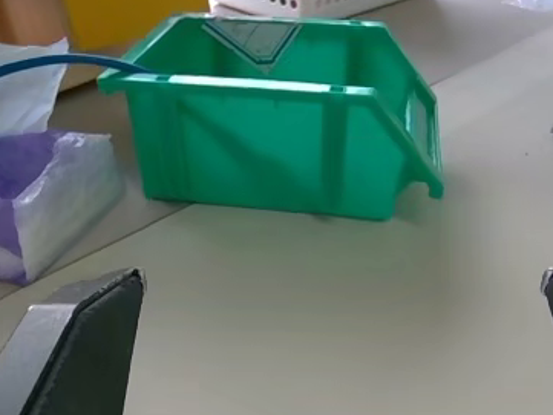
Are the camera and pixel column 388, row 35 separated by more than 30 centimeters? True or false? true
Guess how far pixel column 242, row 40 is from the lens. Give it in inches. 15.6 inches
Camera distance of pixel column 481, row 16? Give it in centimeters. 65.7 centimeters
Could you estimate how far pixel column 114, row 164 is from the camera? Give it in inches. 13.5 inches
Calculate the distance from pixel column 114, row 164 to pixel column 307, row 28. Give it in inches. 5.8 inches
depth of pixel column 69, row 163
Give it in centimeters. 30.6 centimeters
